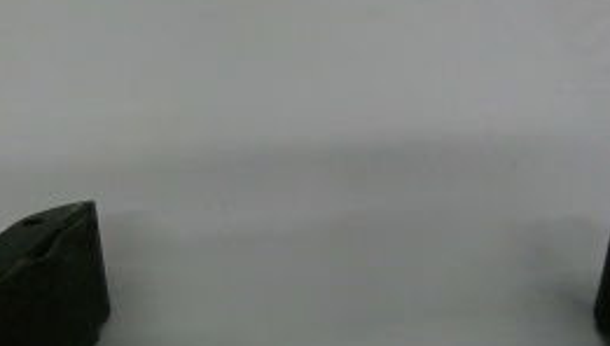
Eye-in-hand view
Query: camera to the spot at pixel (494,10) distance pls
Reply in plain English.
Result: It's 14.2 cm away.
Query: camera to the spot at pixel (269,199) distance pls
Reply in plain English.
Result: It's 11.7 cm away.
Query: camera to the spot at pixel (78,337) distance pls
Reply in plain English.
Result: It's 7.9 cm away.
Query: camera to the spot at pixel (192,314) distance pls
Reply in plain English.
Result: It's 10.5 cm away.
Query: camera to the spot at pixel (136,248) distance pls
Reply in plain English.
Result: It's 11.2 cm away.
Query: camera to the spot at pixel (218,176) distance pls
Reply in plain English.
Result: It's 12.0 cm away.
